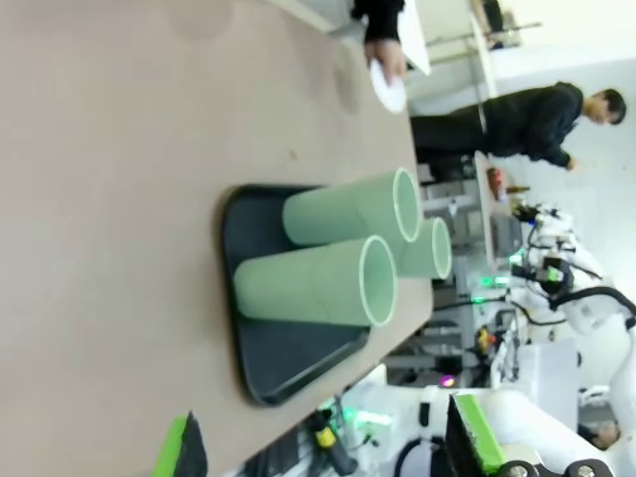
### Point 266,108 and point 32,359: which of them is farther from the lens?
point 266,108

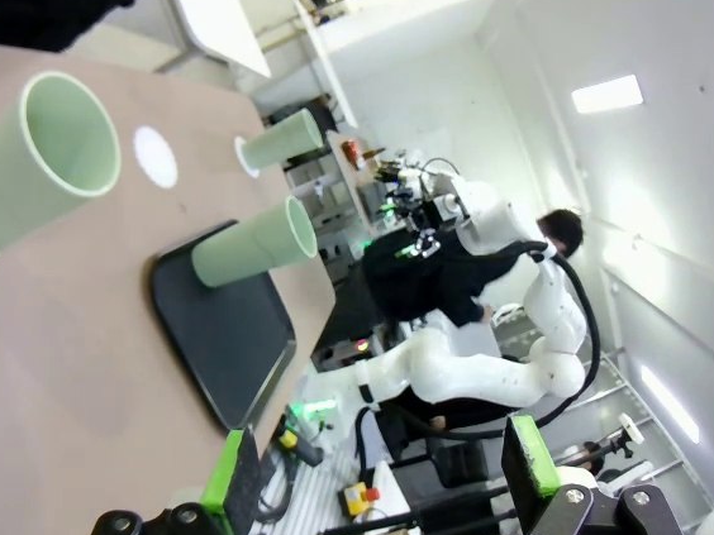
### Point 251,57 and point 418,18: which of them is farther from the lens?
point 418,18

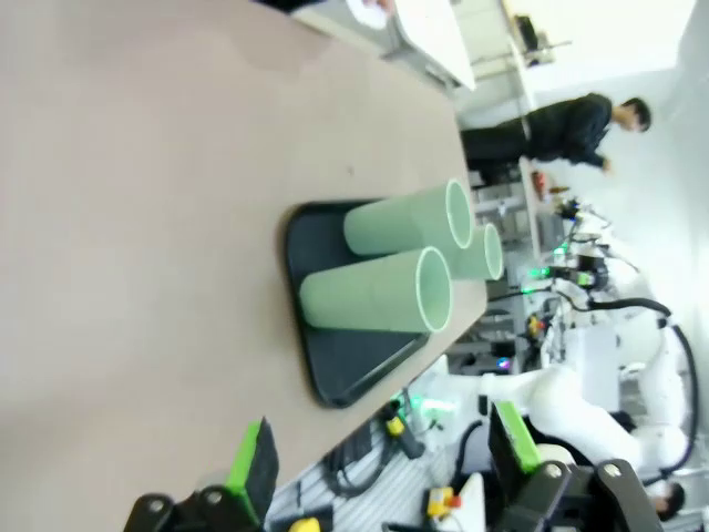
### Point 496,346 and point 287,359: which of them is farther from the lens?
point 496,346

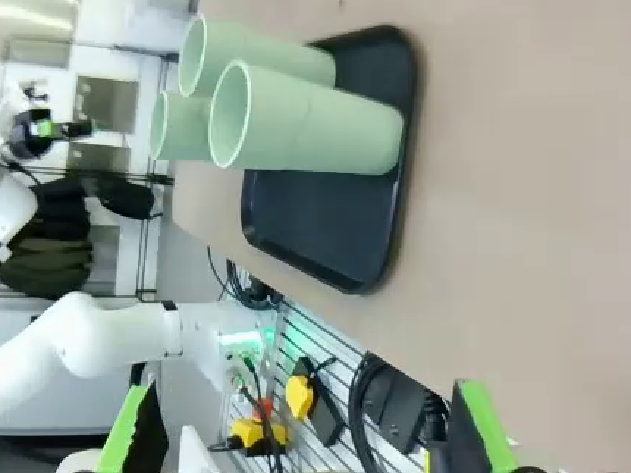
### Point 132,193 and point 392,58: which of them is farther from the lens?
point 132,193

